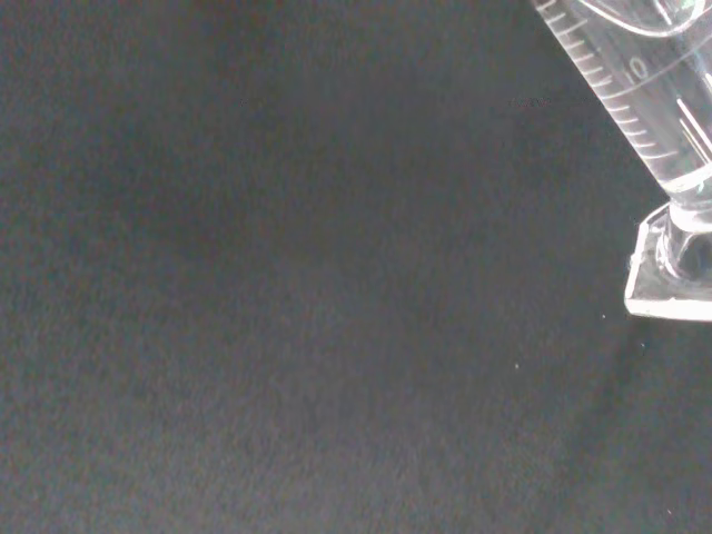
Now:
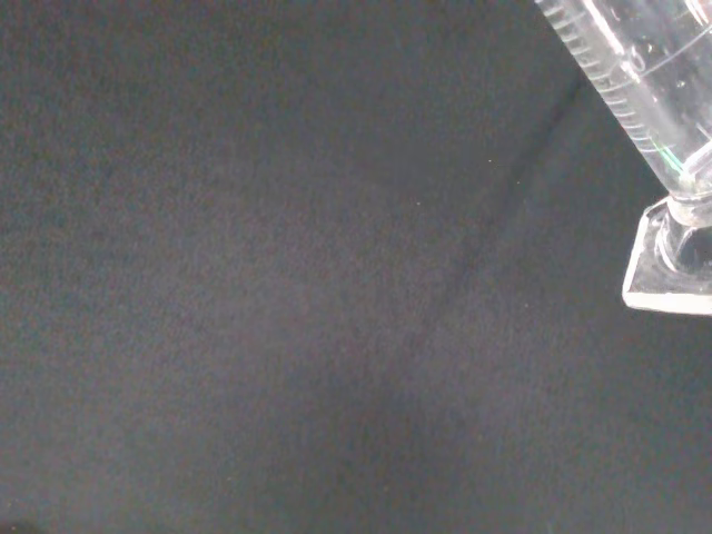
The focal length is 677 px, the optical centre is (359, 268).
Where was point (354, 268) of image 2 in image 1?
[437, 448]
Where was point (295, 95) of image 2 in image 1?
[370, 237]
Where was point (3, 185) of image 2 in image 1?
[50, 329]
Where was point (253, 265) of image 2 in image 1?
[313, 436]
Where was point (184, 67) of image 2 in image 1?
[254, 208]
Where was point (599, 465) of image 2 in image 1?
out of view
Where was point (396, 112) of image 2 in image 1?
[485, 259]
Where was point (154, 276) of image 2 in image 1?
[196, 444]
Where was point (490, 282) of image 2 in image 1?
[617, 478]
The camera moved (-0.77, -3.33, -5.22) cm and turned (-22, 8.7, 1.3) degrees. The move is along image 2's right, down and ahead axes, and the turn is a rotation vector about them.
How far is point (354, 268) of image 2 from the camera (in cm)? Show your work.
Match in image 1: (437, 448)
Lens distortion: small
With the camera's turn undone = (437, 448) rotated by (22, -8.7, -1.3) degrees = (333, 182)
Parallax in y = 182 − 268 = -86 px
Pixels from centre = 182 − 268 = -86 px
Depth = (focal length × move down − pixels from centre × move ahead) ÷ parallax = (677 × (-3.33) − (-86) × (-5.22)) ÷ (-86) = (-2254.41 − 448.92) ÷ (-86) = -2703.33 ÷ (-86) = 31.4 cm
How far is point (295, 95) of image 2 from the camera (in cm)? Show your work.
Match in image 1: (370, 237)
Lens distortion: small
With the camera's turn undone = (370, 237) rotated by (22, -8.7, -1.3) degrees = (257, -44)
Parallax in y = -44 − 95 = -139 px
Pixels from centre = -44 − 268 = -312 px
Depth = (focal length × move down − pixels from centre × move ahead) ÷ parallax = (677 × (-3.33) − (-312) × (-5.22)) ÷ (-139) = (-2254.41 − 1628.64) ÷ (-139) = -3883.05 ÷ (-139) = 27.9 cm
